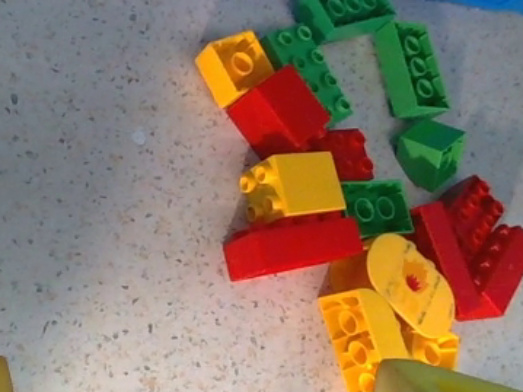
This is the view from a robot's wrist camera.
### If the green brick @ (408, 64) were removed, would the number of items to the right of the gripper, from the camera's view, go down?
Yes.

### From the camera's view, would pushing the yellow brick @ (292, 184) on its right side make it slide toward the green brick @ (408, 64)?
No.

